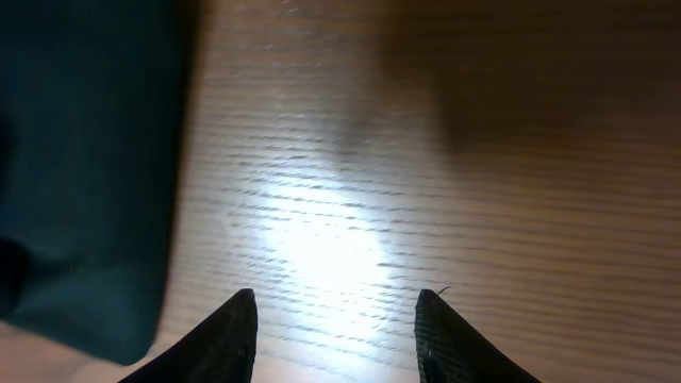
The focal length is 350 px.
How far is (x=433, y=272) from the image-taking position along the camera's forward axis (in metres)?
0.144

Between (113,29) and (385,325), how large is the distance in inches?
6.35

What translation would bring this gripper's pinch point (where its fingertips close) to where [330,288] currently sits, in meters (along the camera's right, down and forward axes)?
(-0.003, 0.010, 0.061)

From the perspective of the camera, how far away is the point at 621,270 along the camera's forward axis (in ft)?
0.432

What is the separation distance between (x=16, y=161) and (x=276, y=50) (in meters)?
0.127

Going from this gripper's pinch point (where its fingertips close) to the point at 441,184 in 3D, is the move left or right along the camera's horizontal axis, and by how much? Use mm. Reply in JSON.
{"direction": "right", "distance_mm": 39}

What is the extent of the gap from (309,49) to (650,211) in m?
0.134

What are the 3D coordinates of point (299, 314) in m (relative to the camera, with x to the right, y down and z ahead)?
(-0.018, 0.059, 0.163)

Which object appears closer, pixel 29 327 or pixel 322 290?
pixel 322 290

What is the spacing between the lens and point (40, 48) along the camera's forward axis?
130mm

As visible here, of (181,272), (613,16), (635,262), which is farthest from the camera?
(181,272)

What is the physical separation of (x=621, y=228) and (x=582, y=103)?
5.0cm

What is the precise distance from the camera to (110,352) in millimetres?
188

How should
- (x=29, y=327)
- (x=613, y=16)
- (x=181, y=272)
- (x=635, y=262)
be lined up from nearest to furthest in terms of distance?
(x=613, y=16) → (x=635, y=262) → (x=181, y=272) → (x=29, y=327)

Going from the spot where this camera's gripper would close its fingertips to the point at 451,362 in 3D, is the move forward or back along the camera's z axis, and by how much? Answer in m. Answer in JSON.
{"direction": "back", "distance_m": 0.028}

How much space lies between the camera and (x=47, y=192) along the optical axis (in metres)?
0.151

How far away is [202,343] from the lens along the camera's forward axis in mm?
63

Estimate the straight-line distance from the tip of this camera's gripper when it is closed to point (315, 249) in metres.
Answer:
0.056

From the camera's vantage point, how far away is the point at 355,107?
0.125m

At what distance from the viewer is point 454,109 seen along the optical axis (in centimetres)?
12.0

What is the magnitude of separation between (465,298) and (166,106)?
14.5 cm

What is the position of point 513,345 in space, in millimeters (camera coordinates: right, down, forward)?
(78, 69, 151)

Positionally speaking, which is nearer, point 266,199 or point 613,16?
point 613,16

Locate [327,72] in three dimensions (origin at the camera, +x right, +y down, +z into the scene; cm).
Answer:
(-0.4, -4.2, 12.2)

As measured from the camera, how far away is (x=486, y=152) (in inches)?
4.87

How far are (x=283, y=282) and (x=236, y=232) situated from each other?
31mm

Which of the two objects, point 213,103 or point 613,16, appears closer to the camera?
point 613,16
